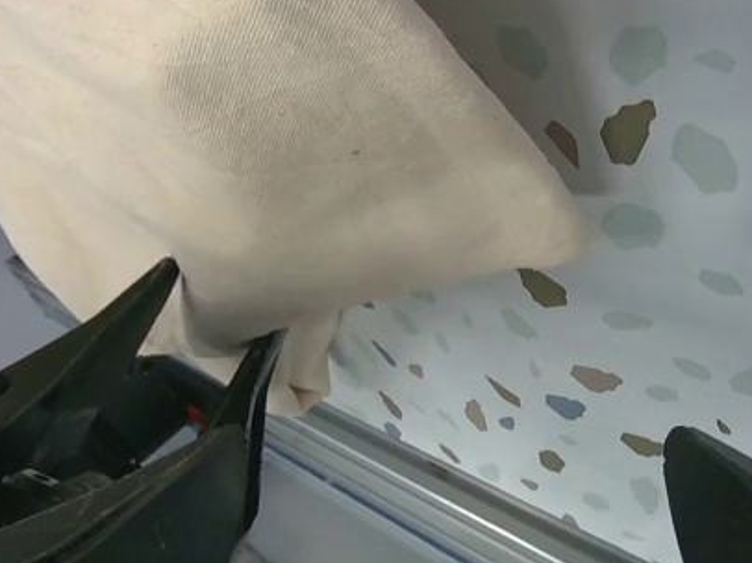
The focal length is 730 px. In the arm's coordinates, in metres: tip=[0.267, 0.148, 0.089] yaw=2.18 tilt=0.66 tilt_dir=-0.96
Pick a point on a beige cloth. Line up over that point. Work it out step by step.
Beige cloth: pixel (200, 82)
Going straight down, the gripper lands at: (651, 230)
Offset right in the image: about -0.084 m
Offset up in the image: about 0.042 m
Image right, in the arm's axes = (cos(yaw), sin(yaw)) = (cos(2.18), sin(2.18)) = (-0.572, 0.820)
Image up, in the arm's axes = (-sin(yaw), cos(yaw)) = (-0.820, -0.572)
Move = offset right * image right + offset up * image up = -0.084 * (-0.572, 0.820) + 0.042 * (-0.820, -0.572) = (0.014, -0.093) m
Goal = tip + move = (0.267, 0.148) + (0.014, -0.093) = (0.281, 0.055) m
Distance to move = sqrt(0.014^2 + (-0.093)^2) = 0.094 m
Lined up before the move (within 0.02 m)? 0.094 >= 0.02, so no
